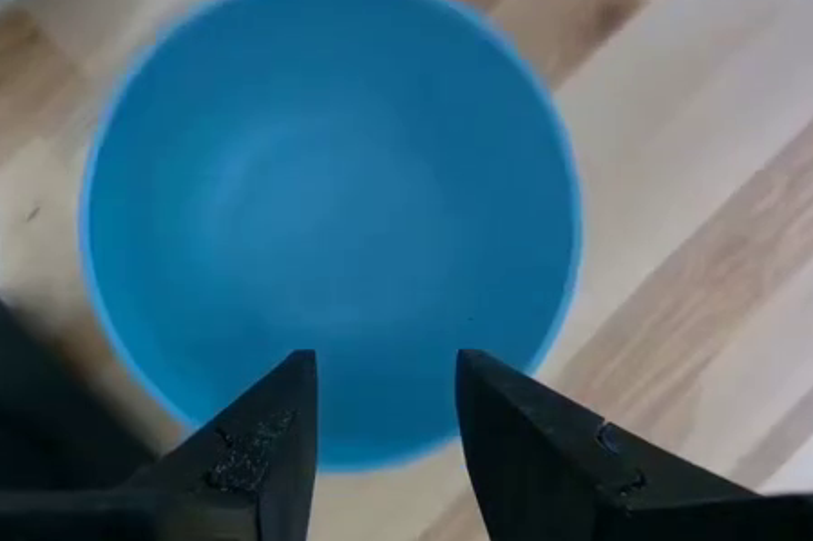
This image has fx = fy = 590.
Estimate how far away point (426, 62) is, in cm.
20.2
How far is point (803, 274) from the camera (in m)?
0.26
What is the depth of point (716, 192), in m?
0.26
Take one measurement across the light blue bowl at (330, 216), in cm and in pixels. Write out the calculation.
True size ≈ 15.4 cm
Opposite edges: (98, 137), (570, 294)
Size in pixels = √((570 - 98)² + (294 - 137)²) = 497 px
